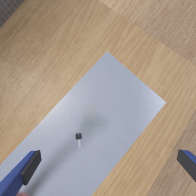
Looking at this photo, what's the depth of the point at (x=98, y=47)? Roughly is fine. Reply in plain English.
16 in from the camera.
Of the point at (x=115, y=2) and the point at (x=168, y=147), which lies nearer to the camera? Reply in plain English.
The point at (x=168, y=147).
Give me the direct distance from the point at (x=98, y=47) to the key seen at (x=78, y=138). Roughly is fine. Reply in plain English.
Approximately 12 in.
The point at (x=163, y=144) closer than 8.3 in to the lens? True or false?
False.
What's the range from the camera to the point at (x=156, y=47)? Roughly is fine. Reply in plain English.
17 in or so.
